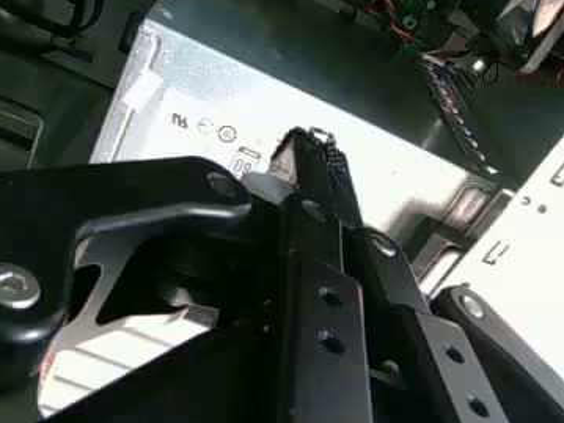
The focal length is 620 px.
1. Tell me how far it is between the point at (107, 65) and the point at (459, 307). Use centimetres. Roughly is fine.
30 centimetres or so.
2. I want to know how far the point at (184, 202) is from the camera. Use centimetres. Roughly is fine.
11 centimetres from the camera.
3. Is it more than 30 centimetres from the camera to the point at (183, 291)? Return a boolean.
false
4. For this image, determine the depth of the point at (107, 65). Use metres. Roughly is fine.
Looks like 0.36 metres.
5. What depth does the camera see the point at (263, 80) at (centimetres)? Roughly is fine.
The point at (263, 80) sits about 21 centimetres away.
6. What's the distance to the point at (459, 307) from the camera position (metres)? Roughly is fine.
Looks like 0.12 metres.
